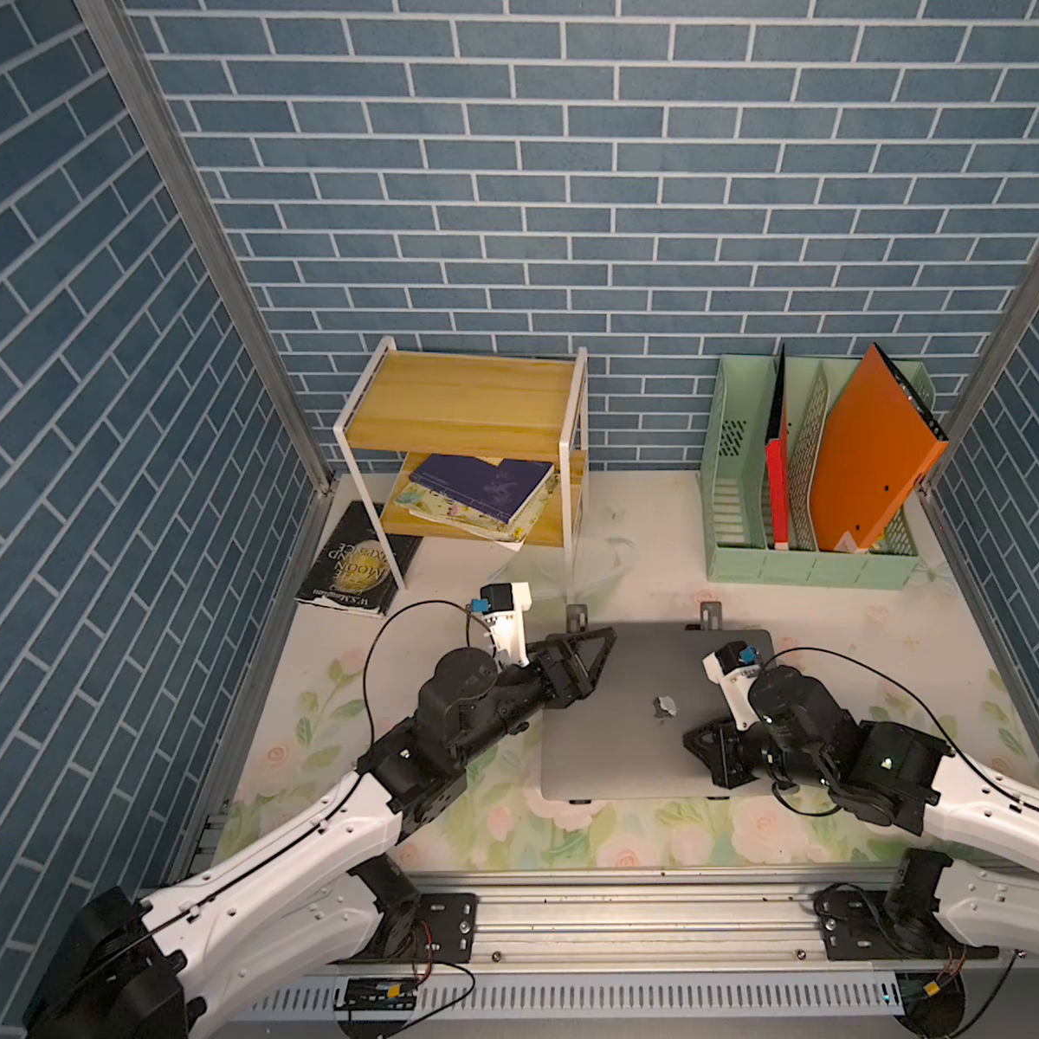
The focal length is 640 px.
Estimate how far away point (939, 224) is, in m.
0.91
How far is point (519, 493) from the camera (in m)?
0.96
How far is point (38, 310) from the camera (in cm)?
63.0
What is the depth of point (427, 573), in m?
1.09
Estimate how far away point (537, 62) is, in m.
0.75
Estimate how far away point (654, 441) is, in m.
1.20
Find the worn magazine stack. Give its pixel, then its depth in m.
(413, 497), 0.965 m
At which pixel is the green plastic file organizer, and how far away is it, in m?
(816, 472), 1.049 m
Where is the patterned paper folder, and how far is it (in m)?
(816, 403), 1.066 m
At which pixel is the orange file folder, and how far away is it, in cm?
(896, 446), 87.8 cm
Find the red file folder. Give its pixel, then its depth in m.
(777, 437), 0.864 m
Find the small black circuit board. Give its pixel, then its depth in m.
(396, 993), 0.724 m
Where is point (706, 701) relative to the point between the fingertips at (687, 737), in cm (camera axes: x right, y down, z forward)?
3.7, -2.0, 8.3
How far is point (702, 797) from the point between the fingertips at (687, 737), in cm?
13.3
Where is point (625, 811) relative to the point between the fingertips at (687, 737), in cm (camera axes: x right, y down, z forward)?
-7.2, 12.0, 6.8
